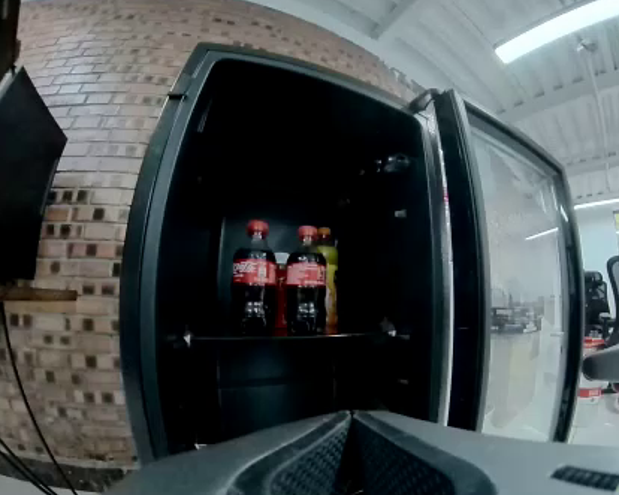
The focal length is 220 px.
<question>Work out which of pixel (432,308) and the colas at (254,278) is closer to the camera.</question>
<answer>pixel (432,308)</answer>
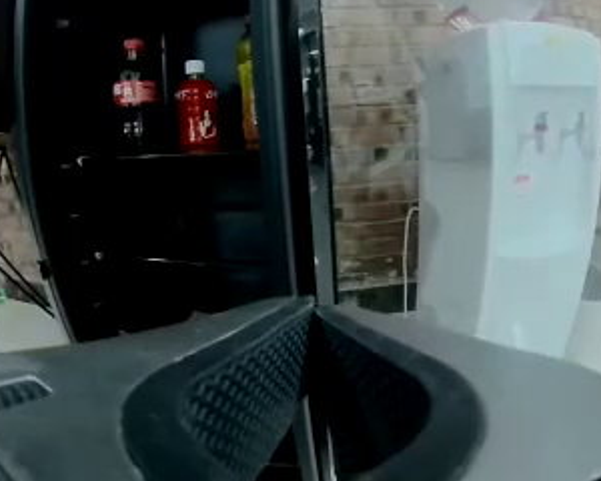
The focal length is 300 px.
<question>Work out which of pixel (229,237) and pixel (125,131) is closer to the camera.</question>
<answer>pixel (125,131)</answer>
